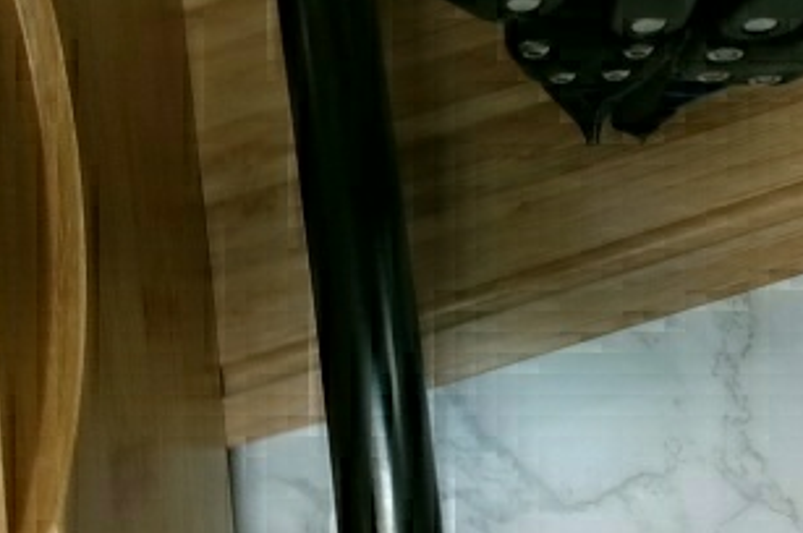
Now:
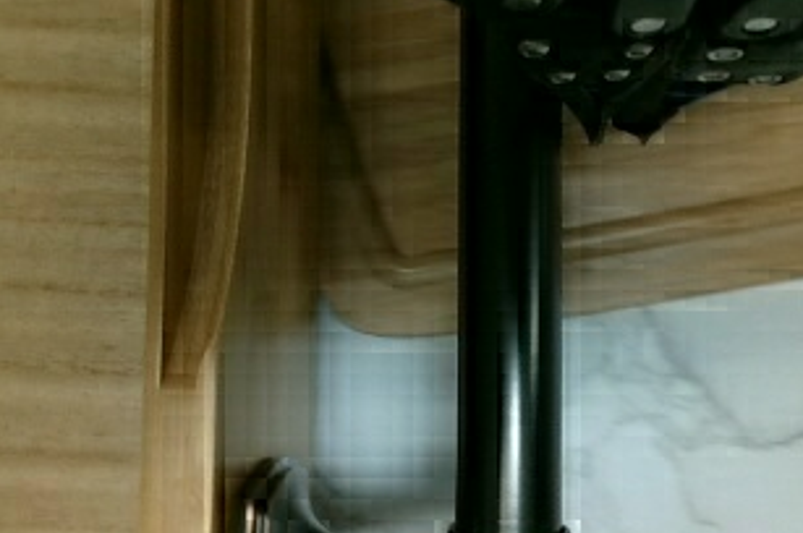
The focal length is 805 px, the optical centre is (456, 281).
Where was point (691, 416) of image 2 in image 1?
[501, 487]
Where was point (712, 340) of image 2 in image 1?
[513, 409]
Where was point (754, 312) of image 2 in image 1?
[551, 375]
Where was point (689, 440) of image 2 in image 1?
[502, 510]
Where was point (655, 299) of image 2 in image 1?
[450, 375]
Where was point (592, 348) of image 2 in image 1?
hidden
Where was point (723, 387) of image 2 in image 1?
[529, 454]
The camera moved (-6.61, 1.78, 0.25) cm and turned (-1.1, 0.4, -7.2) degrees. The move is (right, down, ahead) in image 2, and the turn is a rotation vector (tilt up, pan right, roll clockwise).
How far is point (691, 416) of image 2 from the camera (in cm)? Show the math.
Same point in image 1: (501, 487)
Lens distortion: small
Without the rotation = (501, 487) rotated by (1.1, -0.4, 7.2) degrees = (470, 474)
Shift in x = 470 - 691 = -221 px
Pixels from centre = 470 - 456 = 14 px
Depth = (focal length × move right - pixels from centre × move ahead) / shift = (805 × (-6.61) - 14 × 0.25) / (-221) = (-5321.05 - 3.5) / (-221) = -5324.55 / (-221) = 24.1 cm
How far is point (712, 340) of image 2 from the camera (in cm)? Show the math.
Same point in image 1: (513, 409)
Lens distortion: small
Without the rotation = (513, 409) rotated by (1.1, -0.4, 7.2) degrees = (492, 399)
Shift in x = 492 - 712 = -220 px
Pixels from centre = 492 - 456 = 36 px
Depth = (focal length × move right - pixels from centre × move ahead) / shift = (805 × (-6.61) - 36 × 0.25) / (-220) = (-5321.05 - 9) / (-220) = -5330.05 / (-220) = 24.2 cm
